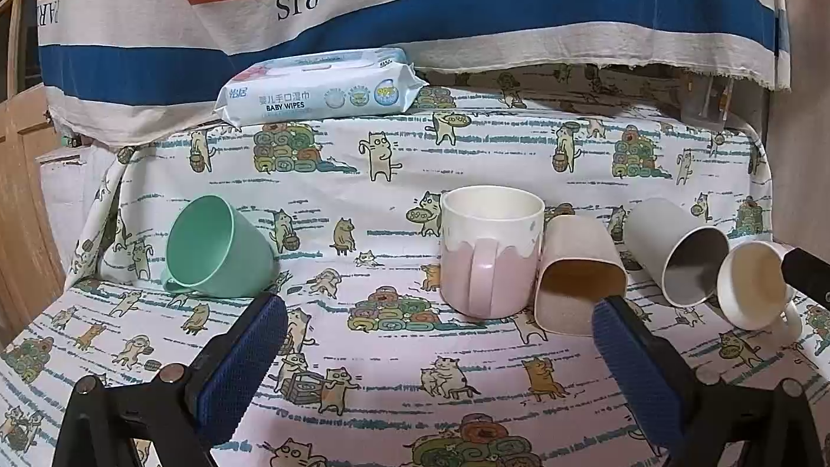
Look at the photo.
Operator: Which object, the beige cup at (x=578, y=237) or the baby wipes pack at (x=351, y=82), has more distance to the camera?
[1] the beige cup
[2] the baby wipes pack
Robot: [2]
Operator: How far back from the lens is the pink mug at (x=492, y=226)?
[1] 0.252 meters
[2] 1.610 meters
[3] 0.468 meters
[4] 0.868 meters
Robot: [1]
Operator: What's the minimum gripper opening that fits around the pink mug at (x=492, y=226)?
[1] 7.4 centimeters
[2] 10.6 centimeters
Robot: [1]
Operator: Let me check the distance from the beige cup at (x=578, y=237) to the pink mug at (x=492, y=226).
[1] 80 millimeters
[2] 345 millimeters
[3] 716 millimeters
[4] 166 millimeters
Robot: [1]
